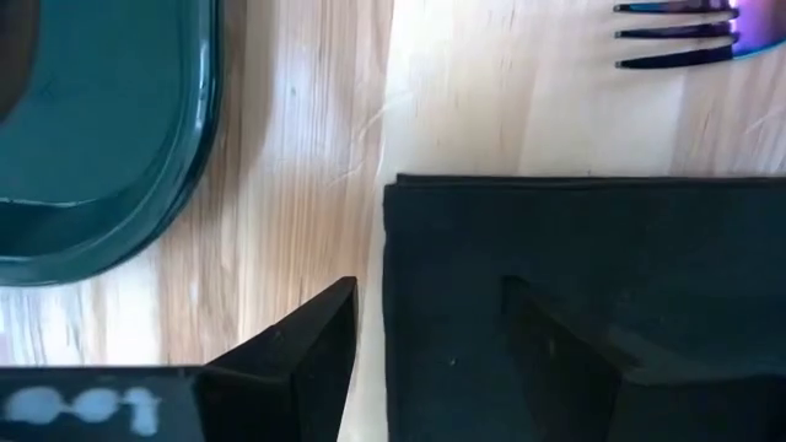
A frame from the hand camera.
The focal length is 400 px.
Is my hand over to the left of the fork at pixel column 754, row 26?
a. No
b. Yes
b.
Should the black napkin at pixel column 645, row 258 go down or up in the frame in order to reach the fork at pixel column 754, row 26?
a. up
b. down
a.
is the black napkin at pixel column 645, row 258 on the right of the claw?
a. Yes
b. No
a.
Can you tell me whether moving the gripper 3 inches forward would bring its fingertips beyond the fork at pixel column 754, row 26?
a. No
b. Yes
b.
